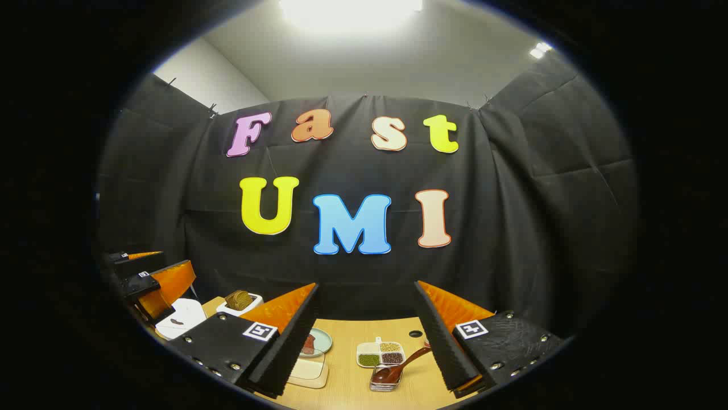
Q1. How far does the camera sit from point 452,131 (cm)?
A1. 92.1 centimeters

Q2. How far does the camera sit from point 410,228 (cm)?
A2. 82.6 centimeters

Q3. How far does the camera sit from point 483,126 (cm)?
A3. 89.9 centimeters

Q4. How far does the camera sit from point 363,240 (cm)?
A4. 81.9 centimeters

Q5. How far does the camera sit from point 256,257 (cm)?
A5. 76.3 centimeters

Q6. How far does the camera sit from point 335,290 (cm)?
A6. 78.6 centimeters

